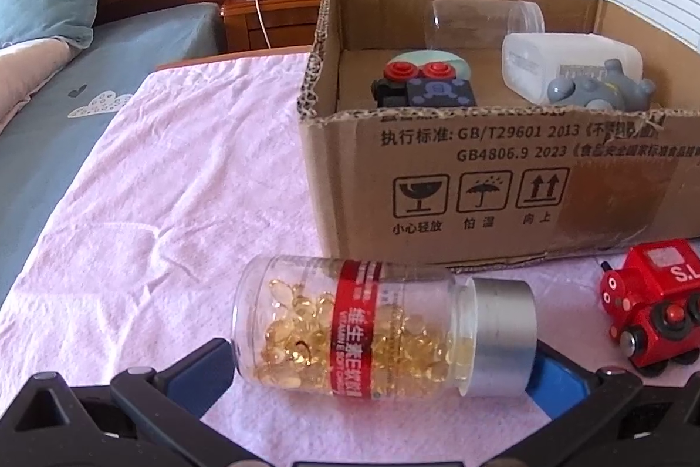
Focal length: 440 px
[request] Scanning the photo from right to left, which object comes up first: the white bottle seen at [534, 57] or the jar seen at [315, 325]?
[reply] the white bottle
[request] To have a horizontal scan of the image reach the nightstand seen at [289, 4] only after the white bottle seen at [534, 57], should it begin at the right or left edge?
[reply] right
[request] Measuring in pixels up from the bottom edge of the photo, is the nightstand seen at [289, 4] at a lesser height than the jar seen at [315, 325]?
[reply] no
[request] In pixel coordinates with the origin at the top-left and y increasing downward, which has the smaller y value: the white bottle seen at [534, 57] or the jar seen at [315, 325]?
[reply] the white bottle
